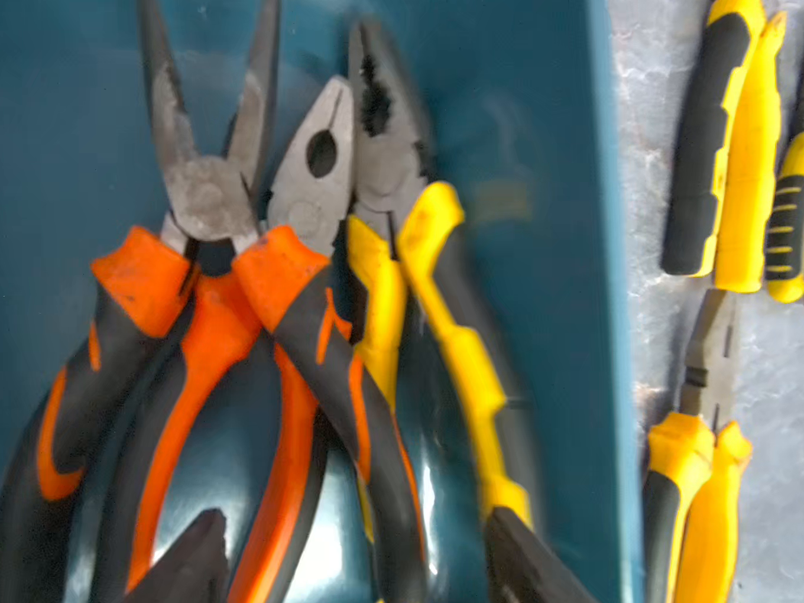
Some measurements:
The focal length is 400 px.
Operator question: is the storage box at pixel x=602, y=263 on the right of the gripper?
yes
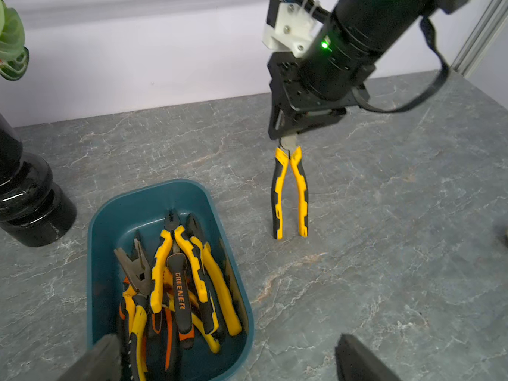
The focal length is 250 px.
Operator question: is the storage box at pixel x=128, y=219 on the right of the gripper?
no
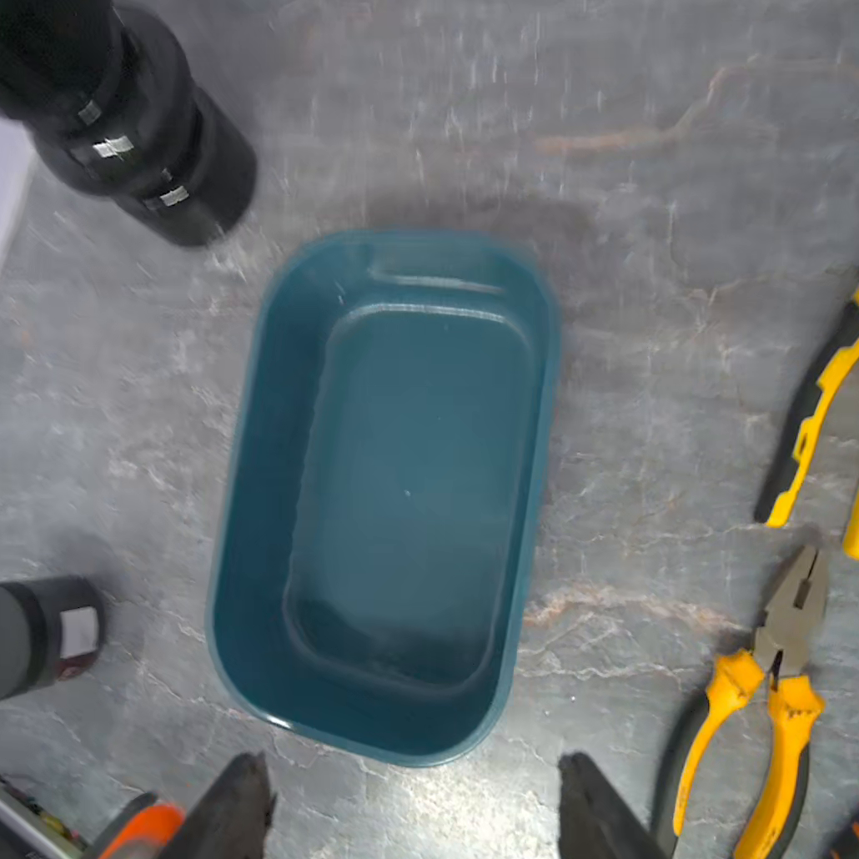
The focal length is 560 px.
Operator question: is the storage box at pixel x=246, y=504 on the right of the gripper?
no
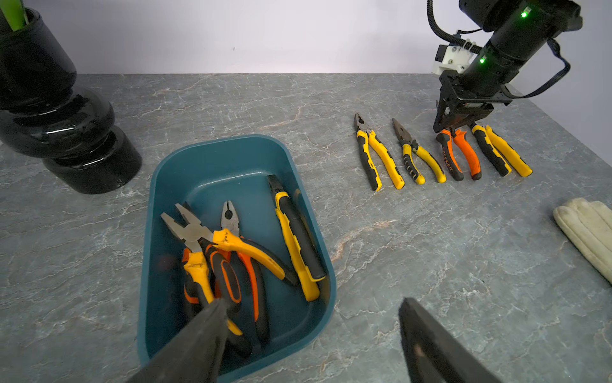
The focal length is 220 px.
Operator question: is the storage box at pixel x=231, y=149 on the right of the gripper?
no
